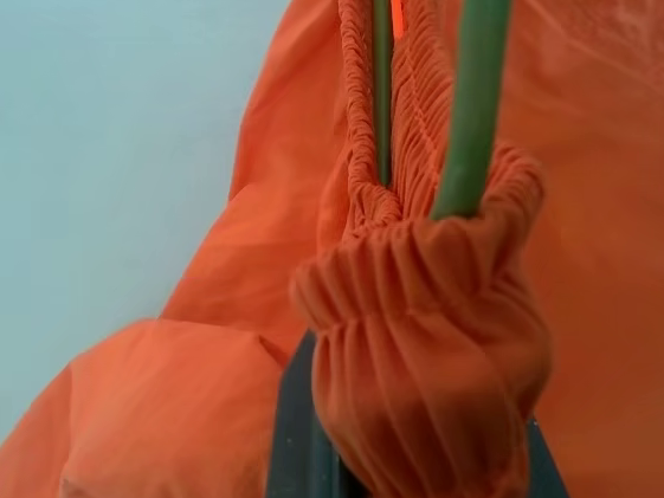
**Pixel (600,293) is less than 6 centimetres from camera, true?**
Nope.

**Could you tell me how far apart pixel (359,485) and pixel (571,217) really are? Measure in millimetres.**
141 millimetres.

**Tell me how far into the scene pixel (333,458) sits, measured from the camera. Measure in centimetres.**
6.0 centimetres.

